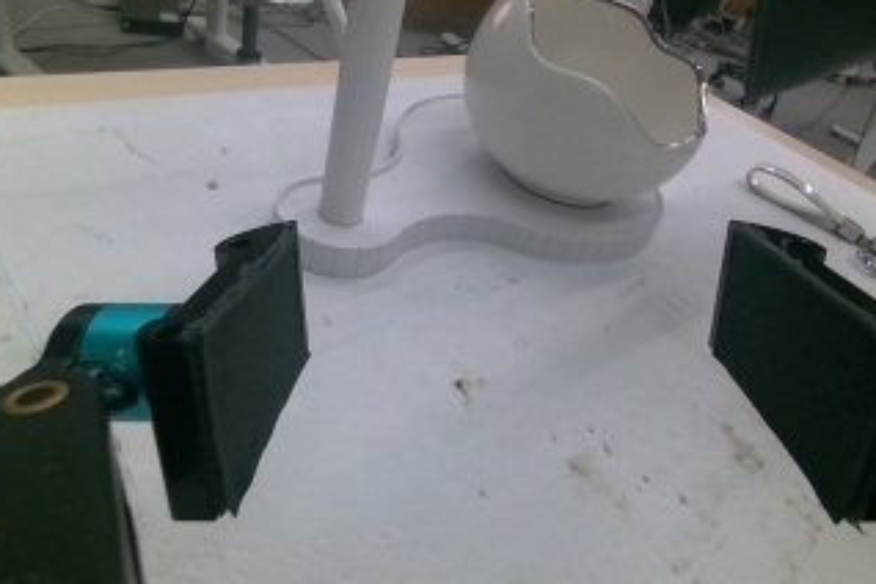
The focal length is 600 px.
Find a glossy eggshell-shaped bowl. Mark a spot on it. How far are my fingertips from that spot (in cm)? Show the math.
Where the fingertips would meet: pixel (508, 293), depth ≈ 11.4 cm
Glossy eggshell-shaped bowl: pixel (585, 97), depth ≈ 26.8 cm
Forward = object depth − fingertip depth = 26.8 − 11.4 = 15.4 cm
Right of the fingertips ≈ 4.8 cm
Down from the fingertips ≈ -7.7 cm
Straight-line distance = √(forward² + right² + down²) = √(15.4² + 4.8² + (-7.7)²) = 17.9 cm
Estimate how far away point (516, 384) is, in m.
0.234
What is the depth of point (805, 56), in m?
0.240
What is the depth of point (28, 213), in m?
0.238
